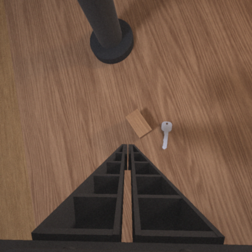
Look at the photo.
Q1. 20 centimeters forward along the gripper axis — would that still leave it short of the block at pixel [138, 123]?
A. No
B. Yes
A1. A

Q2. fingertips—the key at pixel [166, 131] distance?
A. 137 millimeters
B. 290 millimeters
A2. A

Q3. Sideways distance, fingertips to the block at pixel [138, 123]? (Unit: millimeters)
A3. right by 18 millimeters

